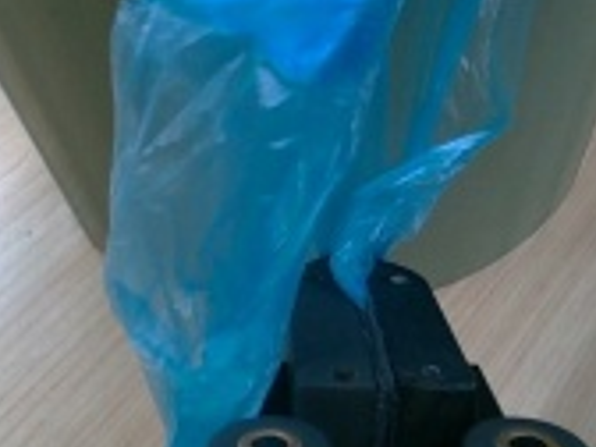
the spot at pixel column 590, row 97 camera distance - 18.8 cm
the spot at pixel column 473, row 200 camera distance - 18.1 cm
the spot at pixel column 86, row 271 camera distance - 21.5 cm
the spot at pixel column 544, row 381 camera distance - 17.8 cm
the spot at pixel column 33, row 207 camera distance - 23.6 cm
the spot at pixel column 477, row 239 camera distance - 19.2 cm
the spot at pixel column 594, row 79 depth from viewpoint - 18.3 cm
